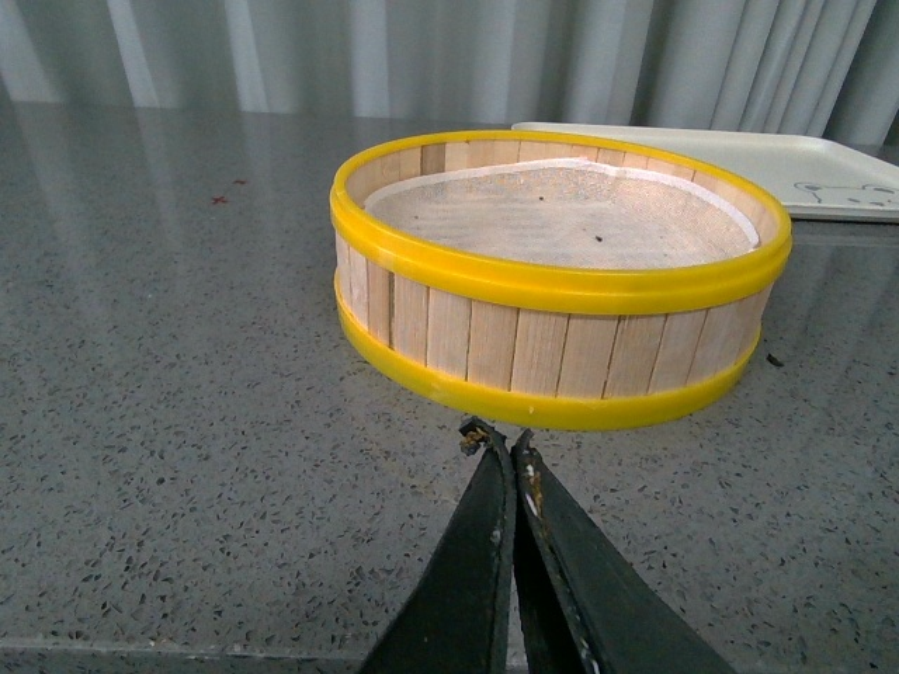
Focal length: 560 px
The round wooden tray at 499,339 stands 65 mm high.
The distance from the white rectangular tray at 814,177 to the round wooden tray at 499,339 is 544 mm.
